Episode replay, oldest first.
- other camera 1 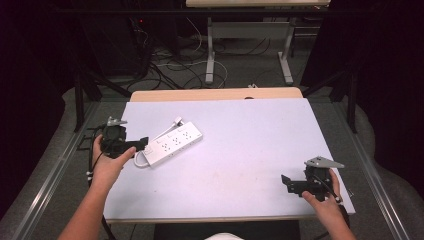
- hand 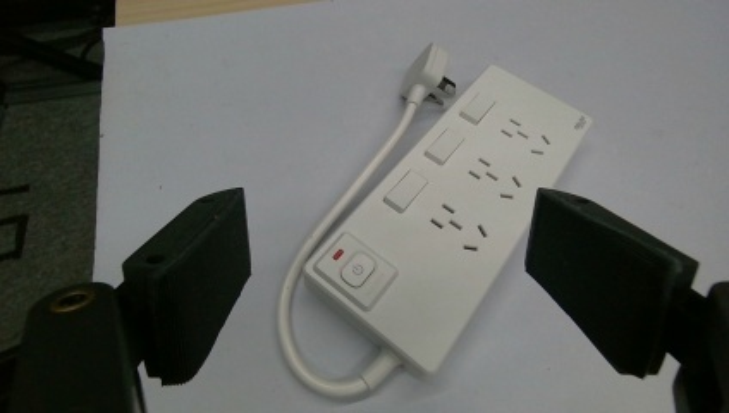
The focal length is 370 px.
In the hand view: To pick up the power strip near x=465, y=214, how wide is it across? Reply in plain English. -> It measures about 8.3 cm.
